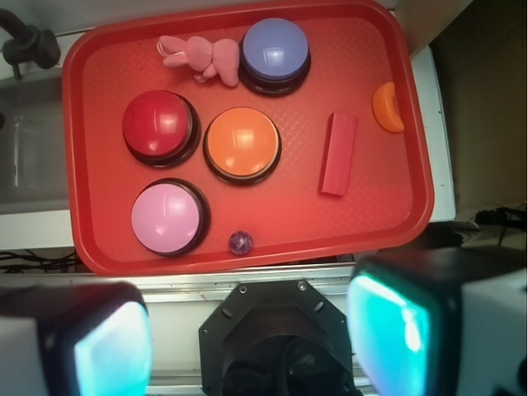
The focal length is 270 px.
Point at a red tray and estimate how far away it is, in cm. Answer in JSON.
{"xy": [99, 91], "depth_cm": 31.6}
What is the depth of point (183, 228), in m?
0.275
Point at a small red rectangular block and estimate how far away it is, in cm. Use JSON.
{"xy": [340, 154], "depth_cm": 29.4}
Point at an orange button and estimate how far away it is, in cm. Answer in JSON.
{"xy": [242, 143], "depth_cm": 28.1}
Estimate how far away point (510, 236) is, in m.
0.260
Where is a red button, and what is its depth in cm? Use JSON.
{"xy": [159, 123], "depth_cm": 28.1}
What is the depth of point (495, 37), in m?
0.240
